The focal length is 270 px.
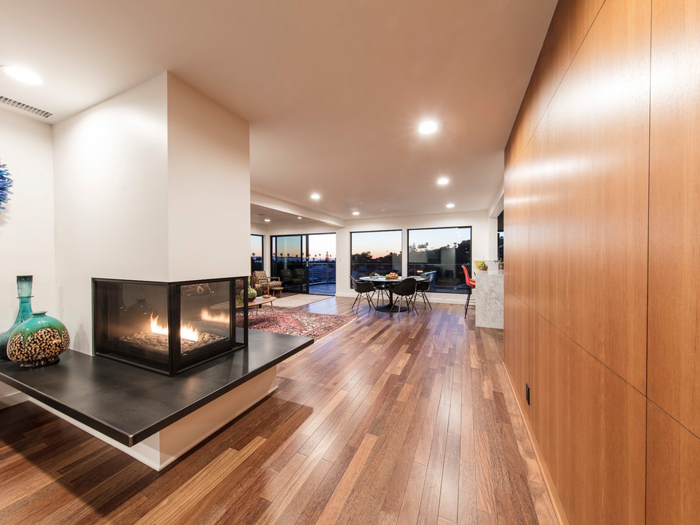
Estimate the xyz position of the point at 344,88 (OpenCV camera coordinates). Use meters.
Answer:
(-0.04, -1.35, 2.10)

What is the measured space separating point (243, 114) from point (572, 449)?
3189mm

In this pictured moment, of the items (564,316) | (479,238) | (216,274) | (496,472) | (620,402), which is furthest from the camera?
(479,238)

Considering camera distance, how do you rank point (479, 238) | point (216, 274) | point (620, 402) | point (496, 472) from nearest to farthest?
point (620, 402) → point (496, 472) → point (216, 274) → point (479, 238)

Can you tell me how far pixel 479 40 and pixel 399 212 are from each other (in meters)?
6.30

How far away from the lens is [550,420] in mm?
1526

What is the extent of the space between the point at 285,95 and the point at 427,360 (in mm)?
3245

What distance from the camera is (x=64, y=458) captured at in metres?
1.75

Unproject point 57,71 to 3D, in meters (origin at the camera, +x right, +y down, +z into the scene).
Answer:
(-1.97, -1.29, 1.84)

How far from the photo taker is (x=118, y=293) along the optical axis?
85.2 inches

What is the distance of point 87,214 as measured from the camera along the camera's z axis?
2275mm

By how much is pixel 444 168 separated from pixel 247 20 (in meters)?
3.20

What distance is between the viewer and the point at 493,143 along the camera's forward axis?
10.3ft

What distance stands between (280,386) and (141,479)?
49.1 inches

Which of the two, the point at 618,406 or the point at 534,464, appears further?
the point at 534,464

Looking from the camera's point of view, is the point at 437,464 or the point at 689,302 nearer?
the point at 689,302

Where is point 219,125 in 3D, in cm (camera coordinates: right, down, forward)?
(-109, -114, 226)

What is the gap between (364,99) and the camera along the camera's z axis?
2242 mm

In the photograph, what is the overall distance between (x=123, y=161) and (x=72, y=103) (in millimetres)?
797

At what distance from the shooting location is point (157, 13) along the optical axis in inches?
56.7

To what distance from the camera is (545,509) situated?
4.60ft

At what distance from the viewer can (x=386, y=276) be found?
715 cm

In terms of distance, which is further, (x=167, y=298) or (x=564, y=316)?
(x=167, y=298)
